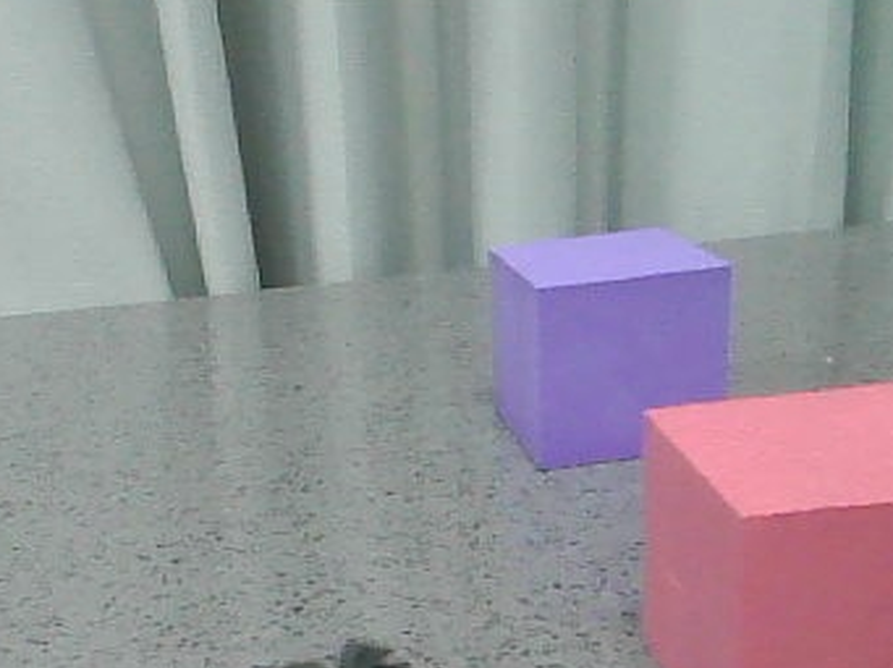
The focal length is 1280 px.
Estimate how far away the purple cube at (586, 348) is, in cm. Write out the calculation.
True size ~ 7.6 cm
Opposite edges: (497, 352), (730, 343)
Size in pixels = sqrt((730 - 497)**2 + (352 - 343)**2) = 233 px
Distance = focal length * true size / size in pixels = 1280 * 7.6 / 233 = 41.8 cm
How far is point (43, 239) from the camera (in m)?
0.633
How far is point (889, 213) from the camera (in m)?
0.680
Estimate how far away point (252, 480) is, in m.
0.418
